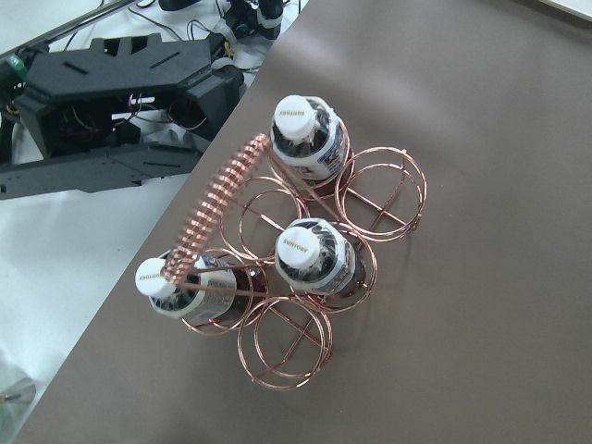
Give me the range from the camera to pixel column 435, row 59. The distance between the lens and pixel column 435, row 59 is 21.1 inches.
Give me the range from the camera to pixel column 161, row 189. The distance between the lens and pixel column 161, row 189 is 27.5 inches.
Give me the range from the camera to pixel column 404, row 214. The distance between the lens and pixel column 404, row 214 is 20.3 inches.
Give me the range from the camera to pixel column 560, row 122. The distance between the lens and pixel column 560, row 122 is 19.5 inches.
